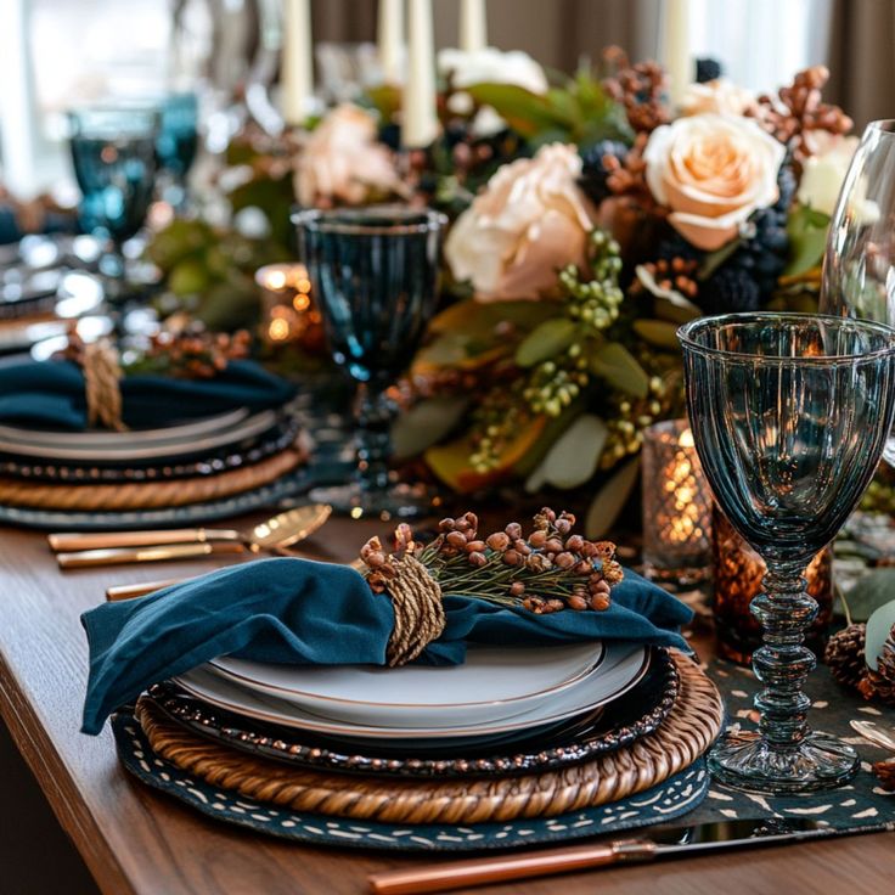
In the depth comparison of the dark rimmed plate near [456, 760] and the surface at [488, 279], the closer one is the dark rimmed plate near [456, 760].
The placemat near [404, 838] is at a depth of 1.2 m.
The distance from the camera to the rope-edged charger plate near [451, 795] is 1.2 m.
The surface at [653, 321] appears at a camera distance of 1.8 m.
